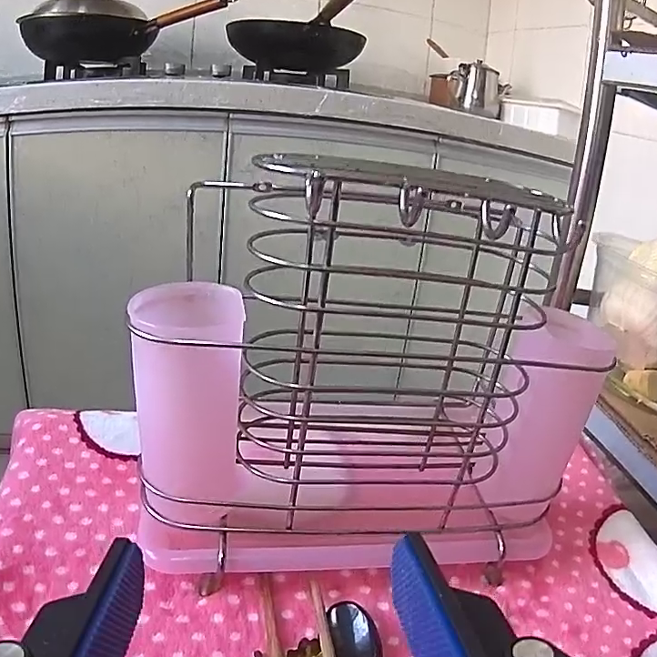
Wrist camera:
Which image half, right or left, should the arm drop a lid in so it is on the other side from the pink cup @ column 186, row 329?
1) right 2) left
1
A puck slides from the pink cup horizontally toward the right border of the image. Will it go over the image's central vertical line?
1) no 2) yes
2
